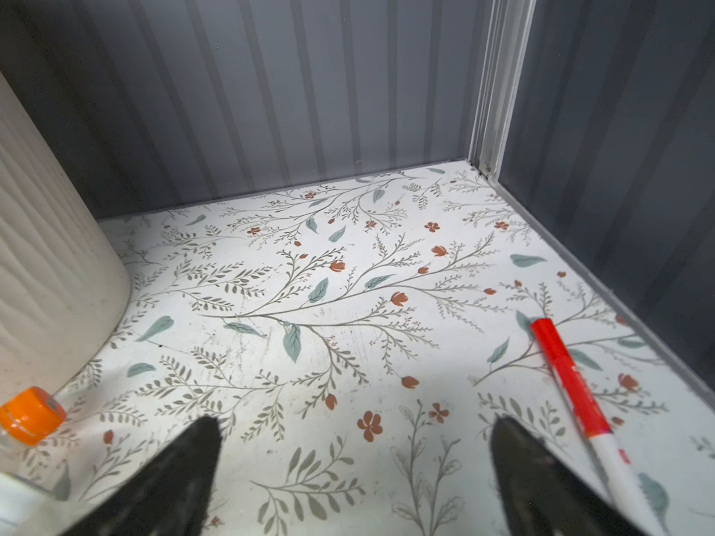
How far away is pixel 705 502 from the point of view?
0.15m

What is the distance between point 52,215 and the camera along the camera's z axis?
8.72 inches

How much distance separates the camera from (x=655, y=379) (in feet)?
0.66

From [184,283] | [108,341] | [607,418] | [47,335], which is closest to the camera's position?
[607,418]

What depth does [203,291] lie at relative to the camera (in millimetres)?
301

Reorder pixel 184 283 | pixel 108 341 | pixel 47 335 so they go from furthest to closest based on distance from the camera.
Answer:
pixel 184 283 > pixel 108 341 > pixel 47 335

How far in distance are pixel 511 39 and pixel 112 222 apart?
1.867 ft

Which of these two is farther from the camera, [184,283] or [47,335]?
[184,283]

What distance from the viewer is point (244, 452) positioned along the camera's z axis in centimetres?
19.4

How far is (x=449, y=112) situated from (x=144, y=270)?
445 mm

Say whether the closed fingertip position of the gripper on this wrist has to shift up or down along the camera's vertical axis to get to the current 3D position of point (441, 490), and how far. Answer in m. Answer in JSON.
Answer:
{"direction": "down", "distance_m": 0.068}

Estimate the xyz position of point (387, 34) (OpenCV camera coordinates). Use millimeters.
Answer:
(37, -273, 369)

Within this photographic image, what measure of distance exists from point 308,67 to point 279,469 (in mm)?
404

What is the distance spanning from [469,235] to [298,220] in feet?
0.66

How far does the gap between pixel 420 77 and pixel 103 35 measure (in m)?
0.38

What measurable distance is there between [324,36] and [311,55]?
0.99 inches

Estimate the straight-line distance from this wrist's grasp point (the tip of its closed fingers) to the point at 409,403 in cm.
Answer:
12.2

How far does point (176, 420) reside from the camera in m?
0.21

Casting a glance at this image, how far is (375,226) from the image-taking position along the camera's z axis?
1.149 feet

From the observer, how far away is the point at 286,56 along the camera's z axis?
36.9cm

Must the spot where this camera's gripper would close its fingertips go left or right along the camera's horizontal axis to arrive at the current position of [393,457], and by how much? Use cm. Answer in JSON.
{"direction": "right", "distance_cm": 2.3}

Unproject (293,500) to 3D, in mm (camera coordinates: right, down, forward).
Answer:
(-37, 124, 174)

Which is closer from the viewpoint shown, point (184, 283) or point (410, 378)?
point (410, 378)

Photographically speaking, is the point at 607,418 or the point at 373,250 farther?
the point at 373,250

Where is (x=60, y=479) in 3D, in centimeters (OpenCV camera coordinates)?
(-18.9, 12.6, 19.4)

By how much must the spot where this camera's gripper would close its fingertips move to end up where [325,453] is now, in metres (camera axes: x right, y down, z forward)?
(-0.019, 0.059, 0.094)

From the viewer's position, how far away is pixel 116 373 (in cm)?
24.4
